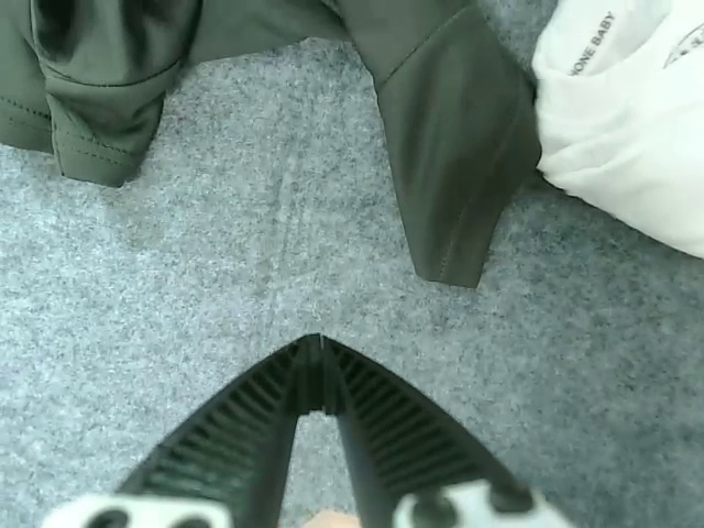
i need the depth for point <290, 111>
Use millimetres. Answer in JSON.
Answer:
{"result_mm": 227}
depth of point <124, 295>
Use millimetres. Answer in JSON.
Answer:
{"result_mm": 243}
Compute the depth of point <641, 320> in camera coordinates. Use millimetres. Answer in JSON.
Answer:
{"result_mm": 230}
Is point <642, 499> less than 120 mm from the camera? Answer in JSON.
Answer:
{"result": false}
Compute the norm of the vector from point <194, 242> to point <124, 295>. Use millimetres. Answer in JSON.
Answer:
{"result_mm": 44}
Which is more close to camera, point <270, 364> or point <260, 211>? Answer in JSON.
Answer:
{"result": "point <270, 364>"}
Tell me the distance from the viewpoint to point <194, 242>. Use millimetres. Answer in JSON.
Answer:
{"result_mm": 238}
